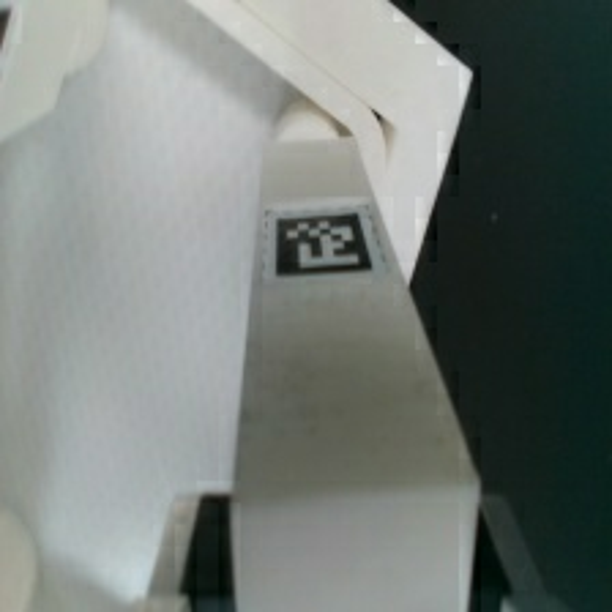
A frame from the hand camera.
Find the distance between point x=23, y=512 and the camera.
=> I'd estimate 221 mm.
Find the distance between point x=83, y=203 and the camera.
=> I'd estimate 188 mm.
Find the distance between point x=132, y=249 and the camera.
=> I'd estimate 193 mm.
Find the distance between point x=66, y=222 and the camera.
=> I'd estimate 190 mm.
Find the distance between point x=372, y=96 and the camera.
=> I'd estimate 157 mm.
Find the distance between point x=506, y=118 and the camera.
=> I'd estimate 189 mm.
